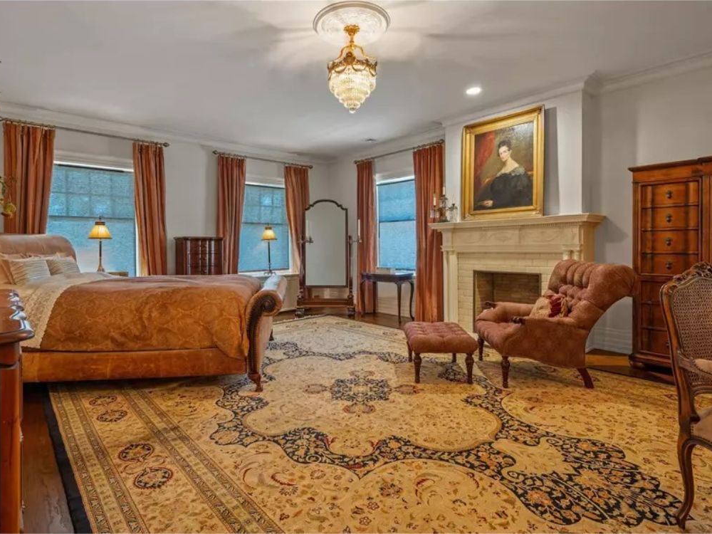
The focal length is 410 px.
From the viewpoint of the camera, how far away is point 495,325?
11.9 ft

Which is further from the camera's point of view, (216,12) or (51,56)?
(51,56)

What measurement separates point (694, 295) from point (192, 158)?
236 inches

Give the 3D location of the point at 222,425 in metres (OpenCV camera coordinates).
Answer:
(-0.83, 0.99, 2.51)

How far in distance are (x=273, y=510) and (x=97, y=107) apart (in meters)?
4.90

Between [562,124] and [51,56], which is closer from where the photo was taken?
[51,56]

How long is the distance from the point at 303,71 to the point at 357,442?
10.7ft

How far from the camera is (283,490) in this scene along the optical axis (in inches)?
72.4

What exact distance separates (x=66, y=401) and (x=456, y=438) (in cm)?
271

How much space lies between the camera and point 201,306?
10.1ft

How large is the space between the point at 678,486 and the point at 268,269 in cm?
593

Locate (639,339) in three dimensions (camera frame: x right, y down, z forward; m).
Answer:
(2.54, 0.66, 3.74)

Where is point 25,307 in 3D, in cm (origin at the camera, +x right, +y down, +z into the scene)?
(-248, 30, 297)

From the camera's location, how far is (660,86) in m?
4.06

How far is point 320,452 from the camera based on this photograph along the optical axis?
218cm

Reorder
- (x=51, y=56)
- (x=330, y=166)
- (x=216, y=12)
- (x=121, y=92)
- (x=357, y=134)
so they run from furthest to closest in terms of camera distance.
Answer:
(x=330, y=166)
(x=357, y=134)
(x=121, y=92)
(x=51, y=56)
(x=216, y=12)

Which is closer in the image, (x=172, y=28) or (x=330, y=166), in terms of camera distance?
(x=172, y=28)

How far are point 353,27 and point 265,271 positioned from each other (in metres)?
4.67

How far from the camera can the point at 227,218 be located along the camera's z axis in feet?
20.6

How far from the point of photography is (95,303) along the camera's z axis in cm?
301

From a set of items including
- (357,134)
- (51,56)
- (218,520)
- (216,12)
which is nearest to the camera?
(218,520)

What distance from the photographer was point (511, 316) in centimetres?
388

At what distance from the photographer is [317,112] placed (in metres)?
4.97
